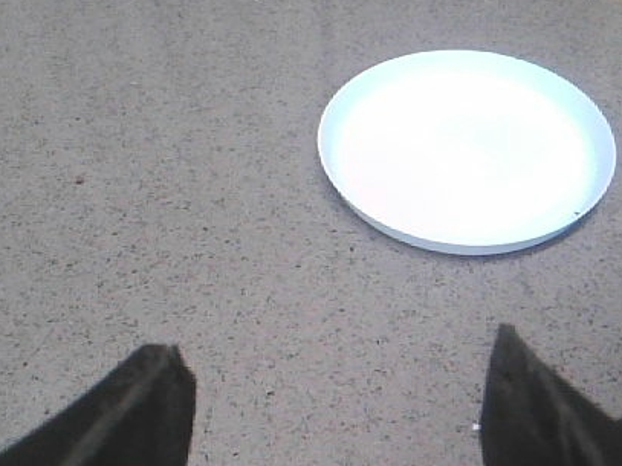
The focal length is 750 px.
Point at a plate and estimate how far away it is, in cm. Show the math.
Pixel: (468, 153)
Endpoints: (320, 152), (615, 152)
Span in pixels = 615 - 320 = 295 px
True span: about 17.9 cm
Depth = focal length * true span / span in pixels = 750 * 17.9 / 295 = 45.5 cm
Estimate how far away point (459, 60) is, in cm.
52.6
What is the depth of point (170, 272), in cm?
42.2
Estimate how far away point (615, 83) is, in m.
0.527
